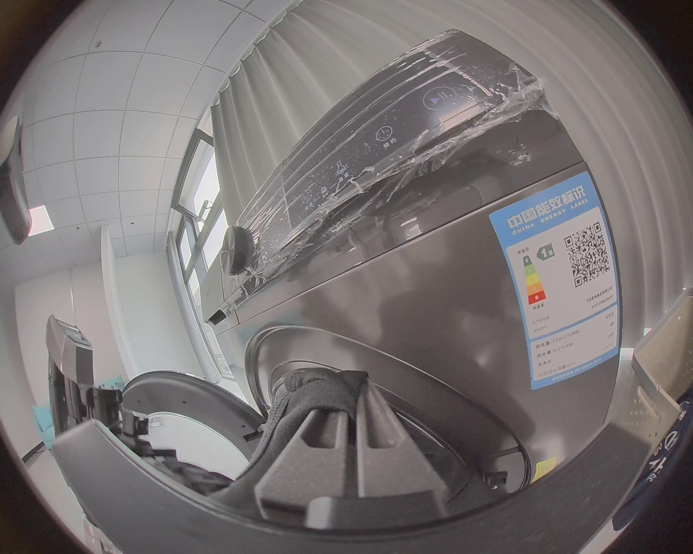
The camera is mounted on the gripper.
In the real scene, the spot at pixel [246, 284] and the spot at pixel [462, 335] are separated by 8.6 inches, point to point.
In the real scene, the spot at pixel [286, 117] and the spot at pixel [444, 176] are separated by 42.6 inches, point to point.
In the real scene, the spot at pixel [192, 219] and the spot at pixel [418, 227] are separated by 131.2 inches, point to point.
